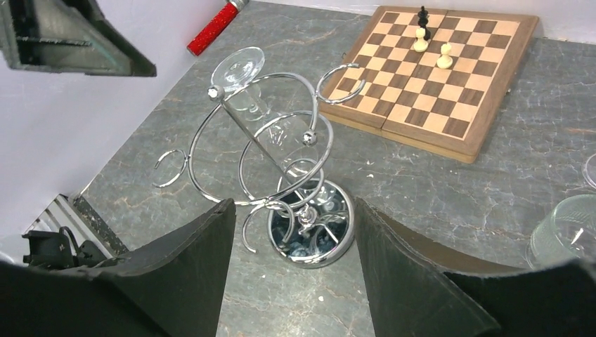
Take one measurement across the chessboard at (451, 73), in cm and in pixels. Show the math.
Physical size ≈ 28.6 cm
Edges: (355, 44), (506, 91)
Size in pixels = √((506 - 355)² + (91 - 44)²) = 158 px
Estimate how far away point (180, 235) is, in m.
0.10
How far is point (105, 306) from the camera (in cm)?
5.2
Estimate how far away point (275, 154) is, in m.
0.58
